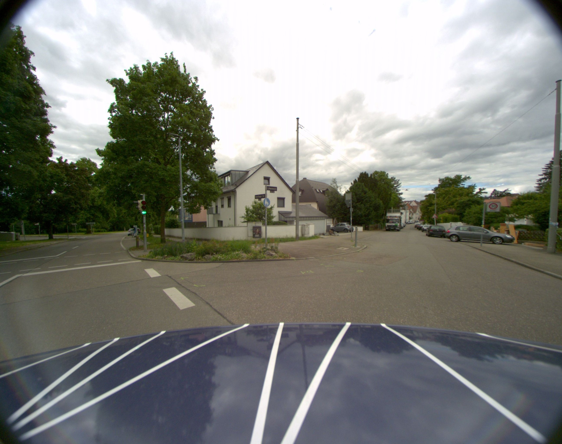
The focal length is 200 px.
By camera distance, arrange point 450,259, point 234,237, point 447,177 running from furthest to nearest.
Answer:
point 447,177 > point 234,237 > point 450,259

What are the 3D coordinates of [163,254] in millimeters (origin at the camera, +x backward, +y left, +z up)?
(-8750, 5270, -1351)

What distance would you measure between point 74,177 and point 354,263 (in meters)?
42.4

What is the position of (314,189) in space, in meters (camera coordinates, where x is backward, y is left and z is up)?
(-40.16, -6.53, 6.99)

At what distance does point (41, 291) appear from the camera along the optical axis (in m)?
5.21

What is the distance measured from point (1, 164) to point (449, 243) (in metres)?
30.3

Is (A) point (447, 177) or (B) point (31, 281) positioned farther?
(A) point (447, 177)

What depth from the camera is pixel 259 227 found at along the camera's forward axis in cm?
1511

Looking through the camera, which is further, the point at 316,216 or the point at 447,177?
the point at 447,177

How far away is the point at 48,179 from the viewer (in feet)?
58.3

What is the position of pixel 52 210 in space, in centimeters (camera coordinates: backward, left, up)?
(-2898, 3376, 204)

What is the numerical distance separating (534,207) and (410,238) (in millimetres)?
13250

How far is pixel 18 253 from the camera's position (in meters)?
15.1

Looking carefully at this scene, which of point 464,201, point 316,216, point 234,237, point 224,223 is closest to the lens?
point 234,237

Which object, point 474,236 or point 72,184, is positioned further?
point 72,184

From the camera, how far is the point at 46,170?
47.7 ft

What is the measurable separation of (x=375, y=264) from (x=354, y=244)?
219 inches

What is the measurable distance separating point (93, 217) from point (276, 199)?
55071mm

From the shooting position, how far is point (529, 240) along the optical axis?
17146mm

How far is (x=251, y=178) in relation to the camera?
23.0 metres

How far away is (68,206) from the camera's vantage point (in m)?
29.5

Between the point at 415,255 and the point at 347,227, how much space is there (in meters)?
19.7

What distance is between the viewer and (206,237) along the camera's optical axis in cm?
1764
